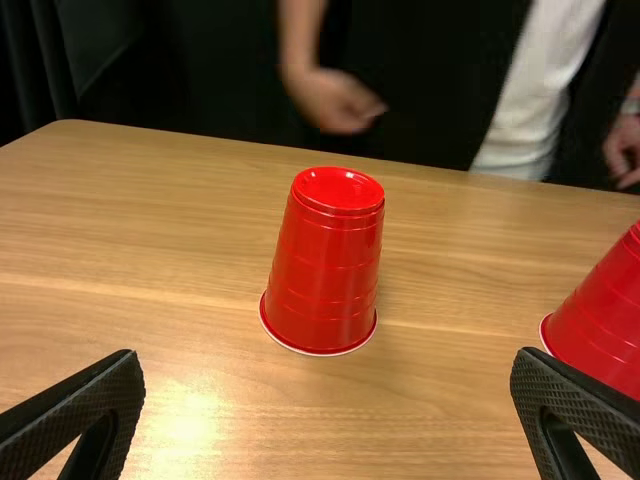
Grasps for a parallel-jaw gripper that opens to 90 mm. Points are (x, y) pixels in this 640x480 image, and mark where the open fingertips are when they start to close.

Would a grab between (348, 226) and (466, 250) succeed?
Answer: No

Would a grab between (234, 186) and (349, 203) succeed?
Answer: No

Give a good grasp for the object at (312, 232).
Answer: [[267, 223], [394, 246]]

